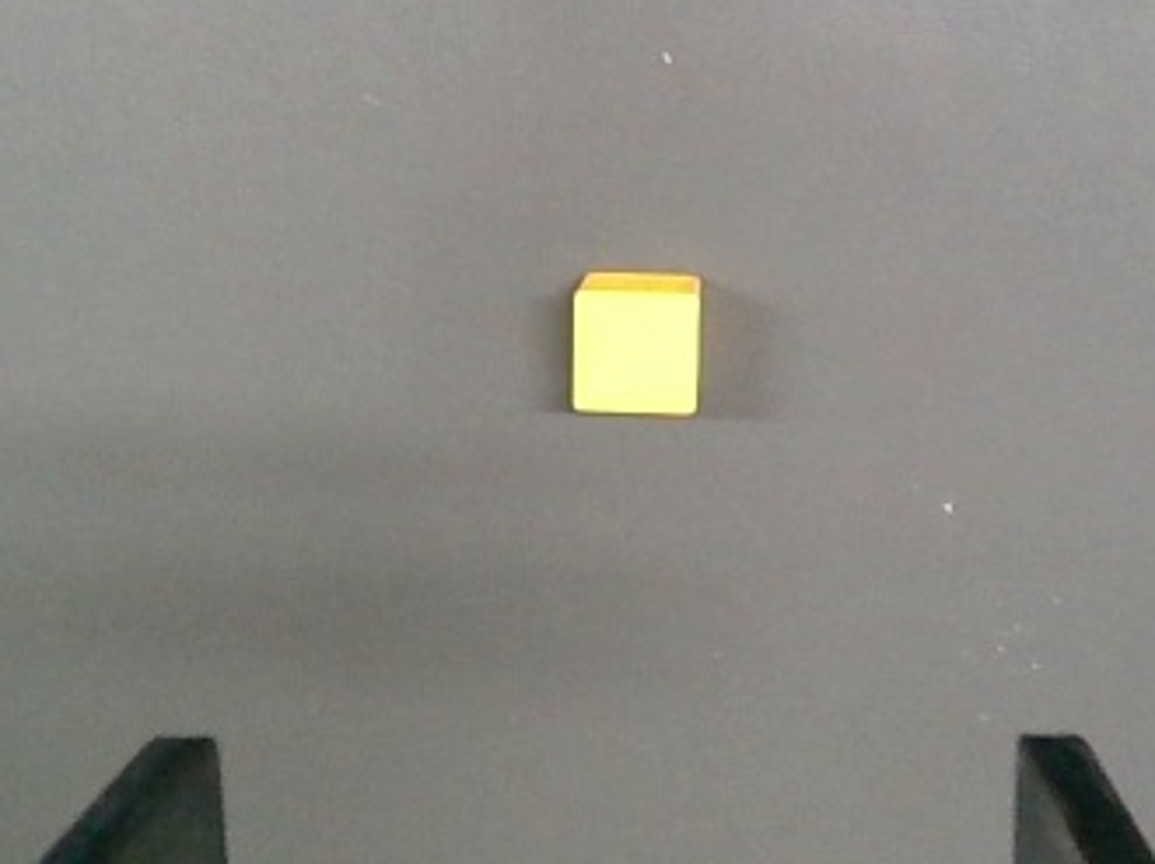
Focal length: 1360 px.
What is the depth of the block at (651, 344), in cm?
55.5
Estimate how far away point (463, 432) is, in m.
0.613
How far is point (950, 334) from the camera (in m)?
0.603
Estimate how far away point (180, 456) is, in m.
0.617
